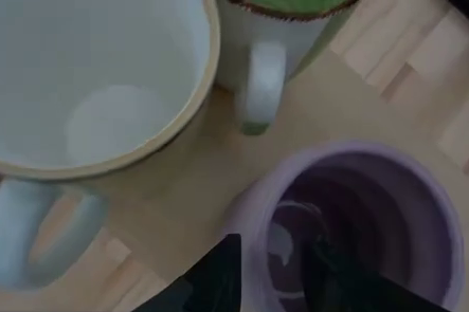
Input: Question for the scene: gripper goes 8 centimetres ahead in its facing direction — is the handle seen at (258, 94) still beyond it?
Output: no
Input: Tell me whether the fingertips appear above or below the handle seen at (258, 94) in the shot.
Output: below
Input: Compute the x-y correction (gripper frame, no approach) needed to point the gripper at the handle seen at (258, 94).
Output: 0.5 centimetres left and 4.6 centimetres up
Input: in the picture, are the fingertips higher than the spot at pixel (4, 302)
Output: yes
